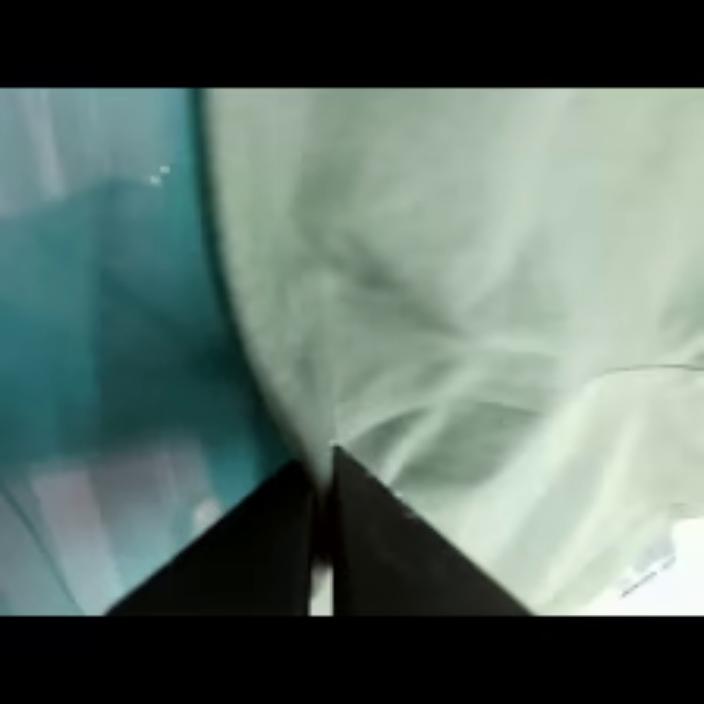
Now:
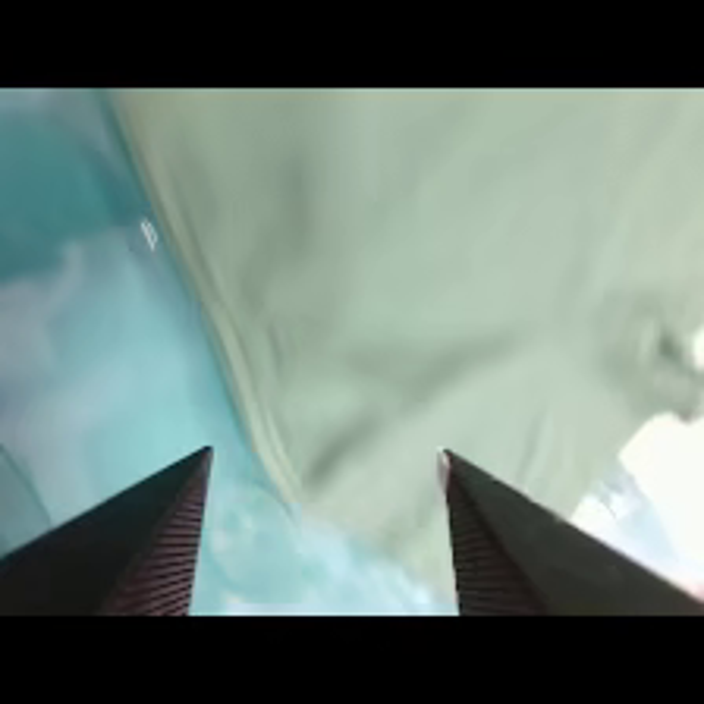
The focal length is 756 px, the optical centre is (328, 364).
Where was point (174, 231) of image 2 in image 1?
moved
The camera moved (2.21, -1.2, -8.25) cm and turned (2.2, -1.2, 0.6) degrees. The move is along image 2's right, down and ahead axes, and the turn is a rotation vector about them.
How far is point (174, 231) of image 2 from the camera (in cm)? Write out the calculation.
Same point in image 1: it moved, so can't triangulate
Estimated depth ≈ 24.1 cm
